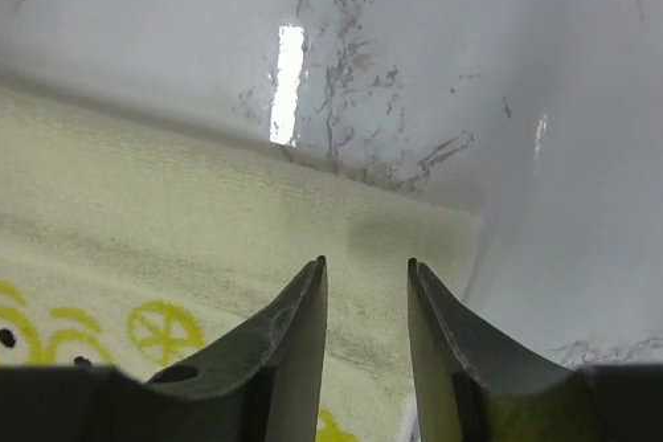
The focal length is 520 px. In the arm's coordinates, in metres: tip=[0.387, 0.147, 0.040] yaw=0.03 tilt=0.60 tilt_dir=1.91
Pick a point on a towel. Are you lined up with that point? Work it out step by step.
Towel: pixel (117, 241)
Spot straight below the gripper: (382, 242)
Offset right in the picture ≈ -0.103 m
Offset up in the picture ≈ -0.007 m
Picture right, in the arm's axes = (cos(yaw), sin(yaw)) = (cos(0.03), sin(0.03)) = (1.000, 0.030)
Picture up, in the arm's axes = (-sin(yaw), cos(yaw)) = (-0.030, 1.000)
Move = offset right · picture right + offset up · picture up = -0.103 · (1.000, 0.030) + (-0.007) · (-0.030, 1.000) = (-0.103, -0.010) m
Target = tip + move = (0.387, 0.147) + (-0.103, -0.010) = (0.284, 0.137) m
Distance to move = √((-0.103)² + (-0.010)²) = 0.103 m
Lined up (within 0.02 m)? 0.103 ≥ 0.02, so no
